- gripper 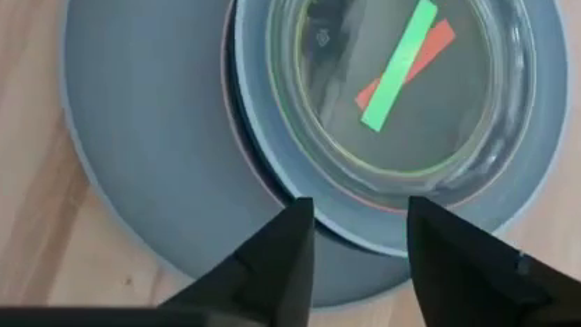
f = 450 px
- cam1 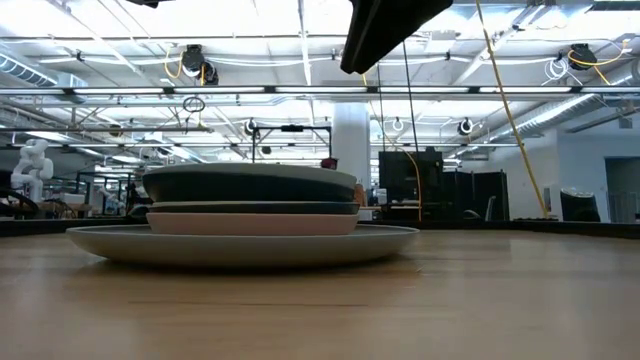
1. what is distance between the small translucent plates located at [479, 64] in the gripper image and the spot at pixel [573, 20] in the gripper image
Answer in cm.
about 15.2 centimetres
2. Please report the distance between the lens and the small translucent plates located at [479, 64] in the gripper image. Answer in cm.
about 24.2 centimetres
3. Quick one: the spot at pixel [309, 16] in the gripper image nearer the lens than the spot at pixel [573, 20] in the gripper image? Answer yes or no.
yes
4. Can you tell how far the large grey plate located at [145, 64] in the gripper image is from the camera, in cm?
about 22.0 centimetres
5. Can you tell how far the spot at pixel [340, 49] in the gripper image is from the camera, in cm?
about 21.6 centimetres
